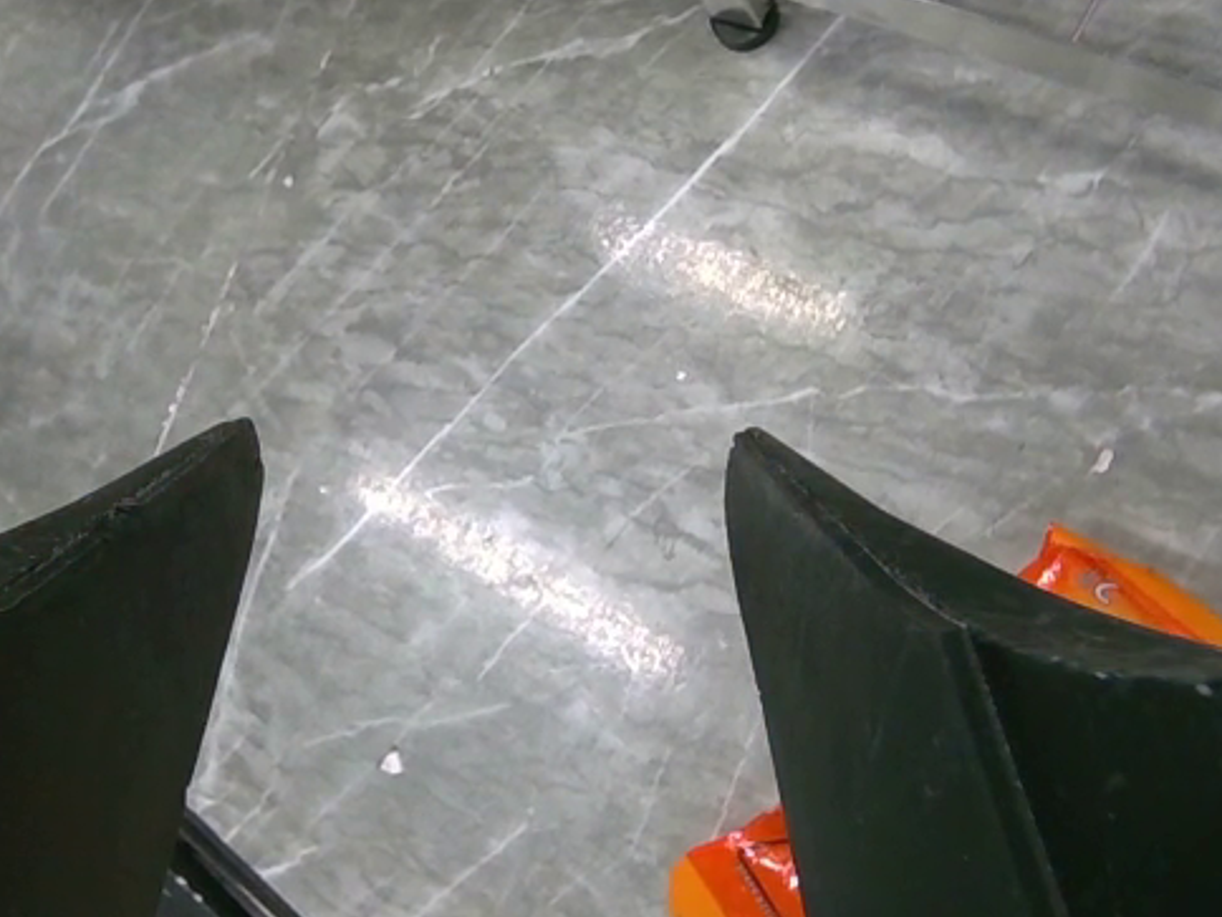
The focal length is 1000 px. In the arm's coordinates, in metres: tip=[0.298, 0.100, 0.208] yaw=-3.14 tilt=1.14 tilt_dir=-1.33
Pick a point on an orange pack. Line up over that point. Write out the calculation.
Orange pack: at (735, 887)
Where the gripper would land: (792, 495)
Gap right in the picture ~ -0.017 m
Gap up in the picture ~ -0.115 m
Picture right, in the arm's axes = (cos(yaw), sin(yaw)) = (cos(-3.14), sin(-3.14)) = (-1.000, -0.002)
Picture up, in the arm's axes = (-sin(yaw), cos(yaw)) = (0.002, -1.000)
Move = gap right * picture right + gap up * picture up = -0.017 * (-1.000, -0.002) + (-0.115) * (0.002, -1.000) = (0.017, 0.115) m
Goal = tip + move = (0.298, 0.100) + (0.017, 0.115) = (0.315, 0.215) m
Distance to move = sqrt(0.017**2 + 0.115**2) = 0.116 m
Lined up before moving (within 0.02 m)? 0.116 >= 0.02, so no
